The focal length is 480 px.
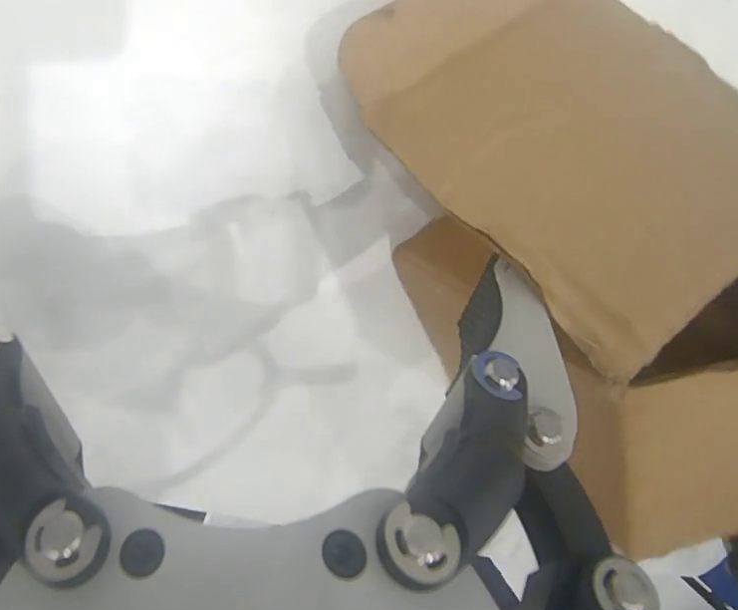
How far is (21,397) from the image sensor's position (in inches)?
2.87

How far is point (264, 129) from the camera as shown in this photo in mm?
129

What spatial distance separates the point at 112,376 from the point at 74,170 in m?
0.066

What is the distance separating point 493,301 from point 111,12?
0.114m

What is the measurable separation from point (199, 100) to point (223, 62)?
0.040 ft

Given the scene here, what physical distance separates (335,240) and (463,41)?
7.0cm

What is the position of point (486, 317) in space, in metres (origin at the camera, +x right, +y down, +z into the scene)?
(0.025, 0.002, 0.116)

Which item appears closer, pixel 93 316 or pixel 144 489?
pixel 93 316

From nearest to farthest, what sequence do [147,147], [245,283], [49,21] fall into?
[49,21]
[147,147]
[245,283]

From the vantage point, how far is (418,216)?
171 mm

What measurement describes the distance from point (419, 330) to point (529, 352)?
0.087 m

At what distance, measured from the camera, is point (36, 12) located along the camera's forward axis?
87mm

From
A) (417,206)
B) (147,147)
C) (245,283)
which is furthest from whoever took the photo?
(417,206)

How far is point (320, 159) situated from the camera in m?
0.143

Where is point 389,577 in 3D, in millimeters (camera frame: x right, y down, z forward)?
(2, 32, 64)

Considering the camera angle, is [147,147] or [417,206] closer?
[147,147]

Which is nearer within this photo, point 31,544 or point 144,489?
point 31,544

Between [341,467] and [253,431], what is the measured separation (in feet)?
0.154

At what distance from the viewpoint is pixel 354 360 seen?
0.607 ft

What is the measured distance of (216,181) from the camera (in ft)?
0.423

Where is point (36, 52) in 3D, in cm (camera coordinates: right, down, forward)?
(-7.8, -5.9, 9.1)

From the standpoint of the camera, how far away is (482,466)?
0.280 feet

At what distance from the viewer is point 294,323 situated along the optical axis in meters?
0.164
